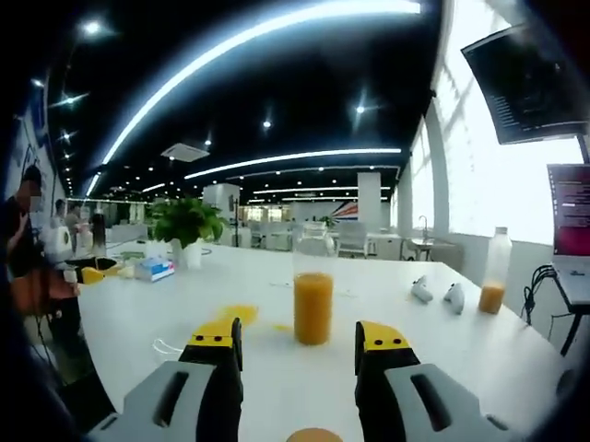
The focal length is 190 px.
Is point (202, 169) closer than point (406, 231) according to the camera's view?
No

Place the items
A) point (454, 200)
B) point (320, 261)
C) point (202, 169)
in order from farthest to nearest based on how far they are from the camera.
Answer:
point (202, 169) > point (454, 200) > point (320, 261)

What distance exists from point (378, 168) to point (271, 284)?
523.8cm

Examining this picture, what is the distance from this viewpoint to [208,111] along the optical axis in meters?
2.57

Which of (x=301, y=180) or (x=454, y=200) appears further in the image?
(x=301, y=180)

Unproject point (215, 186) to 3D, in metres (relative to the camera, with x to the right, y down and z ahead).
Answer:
(-2.633, -1.239, 5.287)

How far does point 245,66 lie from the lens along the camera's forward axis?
172.5 cm

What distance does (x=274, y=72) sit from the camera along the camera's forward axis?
74.55 inches

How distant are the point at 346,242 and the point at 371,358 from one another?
2998mm

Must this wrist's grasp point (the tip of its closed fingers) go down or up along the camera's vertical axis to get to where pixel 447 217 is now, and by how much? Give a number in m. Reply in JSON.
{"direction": "up", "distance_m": 0.167}

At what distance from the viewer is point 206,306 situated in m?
0.40

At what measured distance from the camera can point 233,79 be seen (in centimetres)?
193.4

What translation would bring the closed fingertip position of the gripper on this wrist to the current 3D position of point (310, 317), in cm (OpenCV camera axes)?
(-0.2, 8.3, 15.5)

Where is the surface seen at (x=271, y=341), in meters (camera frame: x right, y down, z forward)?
(-0.056, 0.194, 0.293)

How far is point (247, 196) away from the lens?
548.2cm

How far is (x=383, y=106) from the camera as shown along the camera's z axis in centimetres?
246.7

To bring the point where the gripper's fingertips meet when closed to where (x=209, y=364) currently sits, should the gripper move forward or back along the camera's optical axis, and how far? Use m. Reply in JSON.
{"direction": "back", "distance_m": 0.072}

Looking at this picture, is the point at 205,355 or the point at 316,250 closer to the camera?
the point at 205,355

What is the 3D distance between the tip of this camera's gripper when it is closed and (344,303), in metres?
0.38

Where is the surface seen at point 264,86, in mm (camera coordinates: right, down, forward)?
(-558, -1983, 2158)

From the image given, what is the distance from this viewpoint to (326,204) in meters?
5.27

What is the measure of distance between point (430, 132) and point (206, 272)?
2.91 meters

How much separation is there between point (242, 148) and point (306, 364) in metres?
4.55

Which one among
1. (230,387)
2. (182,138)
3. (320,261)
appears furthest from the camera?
(182,138)

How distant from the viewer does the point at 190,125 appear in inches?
112.09

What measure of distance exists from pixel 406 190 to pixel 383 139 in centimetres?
154.2

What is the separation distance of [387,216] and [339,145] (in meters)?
2.68
